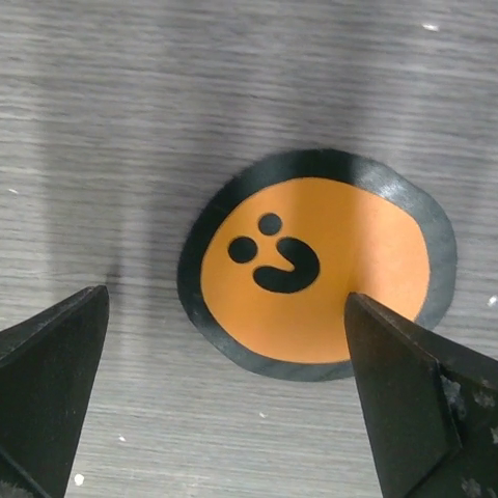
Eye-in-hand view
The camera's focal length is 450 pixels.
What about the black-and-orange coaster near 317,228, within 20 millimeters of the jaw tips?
Nope.

